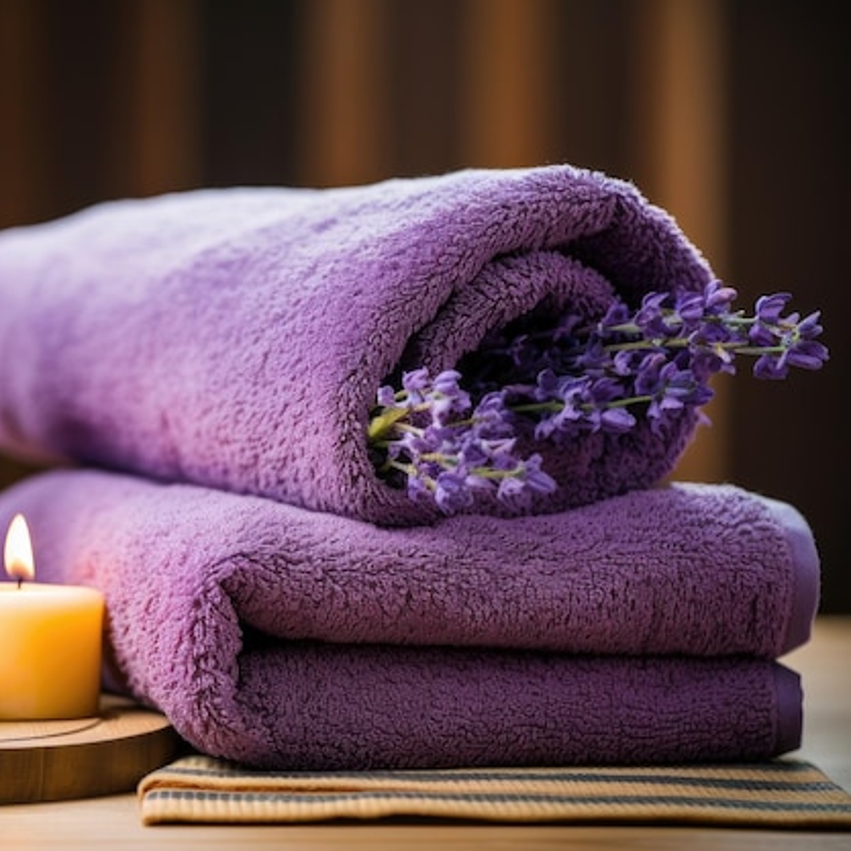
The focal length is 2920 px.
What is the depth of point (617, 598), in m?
0.961
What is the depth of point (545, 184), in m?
0.963
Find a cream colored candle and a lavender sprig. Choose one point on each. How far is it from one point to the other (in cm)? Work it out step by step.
Cream colored candle: pixel (21, 643), depth ≈ 98.2 cm
Lavender sprig: pixel (572, 388), depth ≈ 94.5 cm
Offset across the image ≈ 20.0 cm
Depth offset = 98.2 - 94.5 = 3.7 cm
Distance = √(offset across the image² + depth offset²) = √(20.0² + 3.7²) = 20.3 cm
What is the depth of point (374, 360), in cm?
94.3
